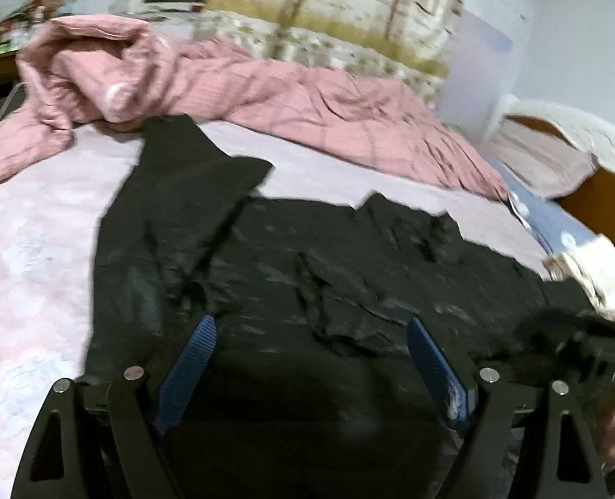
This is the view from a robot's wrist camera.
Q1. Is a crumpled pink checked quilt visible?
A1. yes

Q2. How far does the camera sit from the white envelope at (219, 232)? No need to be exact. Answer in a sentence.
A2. I can't find the white envelope in this picture.

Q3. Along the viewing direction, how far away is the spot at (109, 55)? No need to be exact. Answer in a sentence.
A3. The distance from the camera to the spot at (109, 55) comes out to 0.32 m.

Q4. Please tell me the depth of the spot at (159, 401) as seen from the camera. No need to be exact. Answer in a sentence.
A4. In camera coordinates, the spot at (159, 401) has a depth of 0.06 m.

